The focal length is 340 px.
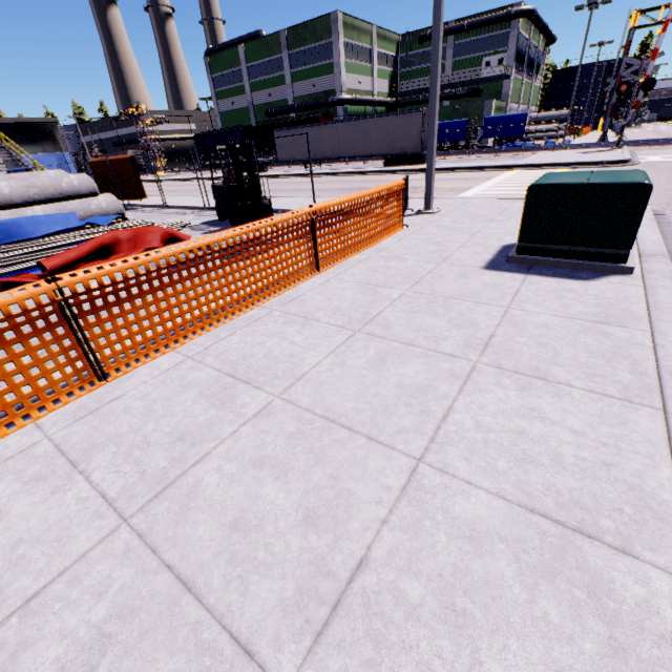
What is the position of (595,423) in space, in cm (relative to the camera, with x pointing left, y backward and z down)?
(-176, -227, 59)

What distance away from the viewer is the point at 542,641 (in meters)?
1.33

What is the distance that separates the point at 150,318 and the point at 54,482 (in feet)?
5.42

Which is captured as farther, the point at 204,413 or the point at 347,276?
the point at 347,276

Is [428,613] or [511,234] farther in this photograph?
[511,234]

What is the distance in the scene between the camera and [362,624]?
1.43 metres

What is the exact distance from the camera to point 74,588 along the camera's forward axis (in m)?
1.64

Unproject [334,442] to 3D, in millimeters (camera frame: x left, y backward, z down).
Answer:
(11, -2312, 733)

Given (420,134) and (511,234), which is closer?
(511,234)

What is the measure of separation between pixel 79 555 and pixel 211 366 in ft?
5.68

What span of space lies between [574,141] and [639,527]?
160ft

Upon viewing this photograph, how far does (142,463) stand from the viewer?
2.29 meters

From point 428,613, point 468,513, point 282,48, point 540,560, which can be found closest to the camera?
point 428,613

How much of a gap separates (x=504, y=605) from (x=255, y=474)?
4.74 feet

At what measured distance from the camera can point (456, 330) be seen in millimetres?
3502

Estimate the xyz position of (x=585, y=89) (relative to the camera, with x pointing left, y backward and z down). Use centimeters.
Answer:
(-5219, -7031, -5153)

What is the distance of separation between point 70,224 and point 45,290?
10.2m

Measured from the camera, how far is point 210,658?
1.37m

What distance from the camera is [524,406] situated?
246 cm

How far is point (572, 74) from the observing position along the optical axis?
232ft

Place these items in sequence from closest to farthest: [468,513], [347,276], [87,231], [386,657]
[386,657], [468,513], [347,276], [87,231]

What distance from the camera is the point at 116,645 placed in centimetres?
143

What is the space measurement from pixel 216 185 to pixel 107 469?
10456 millimetres
